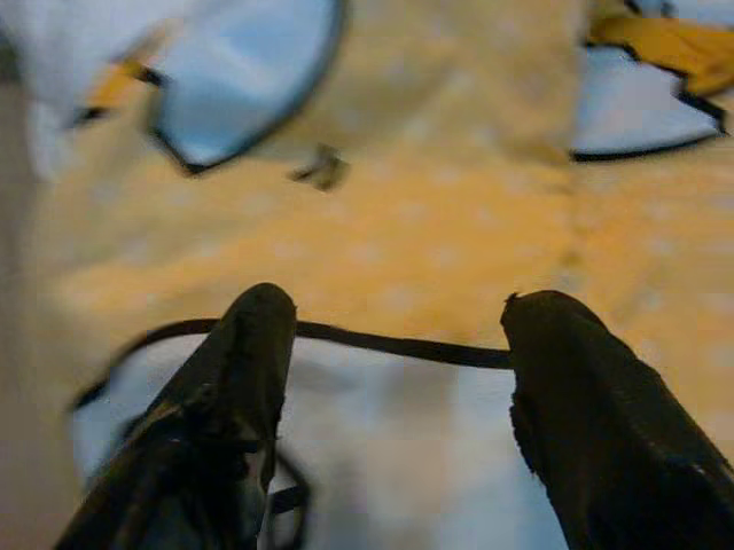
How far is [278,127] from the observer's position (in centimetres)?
19.5

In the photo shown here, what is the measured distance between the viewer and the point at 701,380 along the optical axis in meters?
0.160

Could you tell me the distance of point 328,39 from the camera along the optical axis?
7.48 inches

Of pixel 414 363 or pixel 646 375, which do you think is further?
pixel 414 363

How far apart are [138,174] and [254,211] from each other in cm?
5.0

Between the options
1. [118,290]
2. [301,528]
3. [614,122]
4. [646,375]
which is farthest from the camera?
[614,122]

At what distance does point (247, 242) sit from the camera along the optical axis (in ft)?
0.649

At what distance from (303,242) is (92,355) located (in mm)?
92

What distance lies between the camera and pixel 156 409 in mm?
65

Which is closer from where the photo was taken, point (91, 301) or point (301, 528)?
point (301, 528)

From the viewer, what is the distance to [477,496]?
0.138 metres

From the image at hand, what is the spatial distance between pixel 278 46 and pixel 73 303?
0.132 meters

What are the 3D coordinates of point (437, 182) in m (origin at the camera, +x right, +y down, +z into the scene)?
(0.032, -0.041, 0.214)

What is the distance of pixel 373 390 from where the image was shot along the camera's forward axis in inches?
6.24

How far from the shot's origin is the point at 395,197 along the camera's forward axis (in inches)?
8.25

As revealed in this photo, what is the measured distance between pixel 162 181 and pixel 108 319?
0.196ft

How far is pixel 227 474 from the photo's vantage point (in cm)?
6.5

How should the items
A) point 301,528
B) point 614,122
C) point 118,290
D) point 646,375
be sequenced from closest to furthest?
point 646,375 → point 301,528 → point 118,290 → point 614,122

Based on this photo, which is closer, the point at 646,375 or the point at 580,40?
the point at 646,375

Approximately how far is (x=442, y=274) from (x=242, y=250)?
8.3cm

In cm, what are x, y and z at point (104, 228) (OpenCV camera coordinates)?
(-11.0, -1.9, 19.5)

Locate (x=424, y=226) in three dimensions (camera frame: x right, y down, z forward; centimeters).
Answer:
(2.5, -2.0, 20.1)

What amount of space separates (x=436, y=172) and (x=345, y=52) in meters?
0.065
